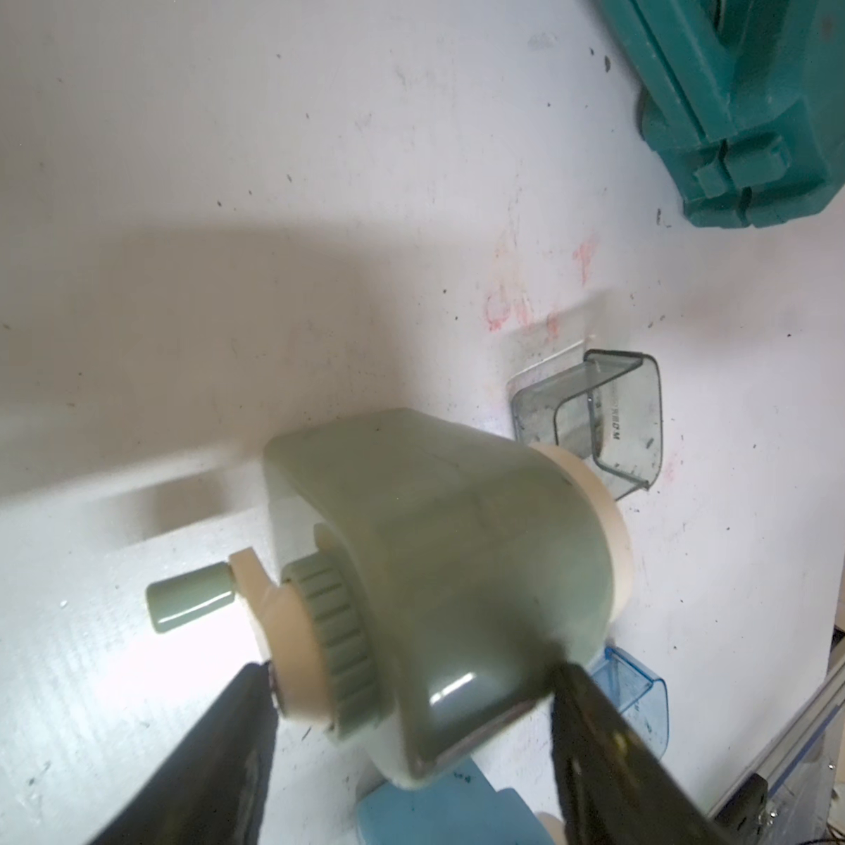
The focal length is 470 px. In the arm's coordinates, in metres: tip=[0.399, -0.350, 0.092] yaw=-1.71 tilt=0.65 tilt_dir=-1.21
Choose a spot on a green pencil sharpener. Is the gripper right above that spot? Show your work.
Green pencil sharpener: pixel (441, 557)
Spot straight below the gripper: (412, 688)
Gap right in the image ≈ 0.003 m
Gap up in the image ≈ 0.029 m
Image right, in the arm's axes = (cos(yaw), sin(yaw)) = (cos(-1.71), sin(-1.71)) = (-0.139, -0.990)
Image up, in the arm's axes = (-sin(yaw), cos(yaw)) = (0.990, -0.139)
Move = gap right × image right + gap up × image up = 0.003 × (-0.139, -0.990) + 0.029 × (0.990, -0.139) = (0.028, -0.007) m
Target = tip + move = (0.399, -0.350) + (0.028, -0.007) = (0.427, -0.357) m
Distance to move = √(0.028² + (-0.007)²) = 0.029 m
Lined up (within 0.02 m)? 0.029 ≥ 0.02, so no
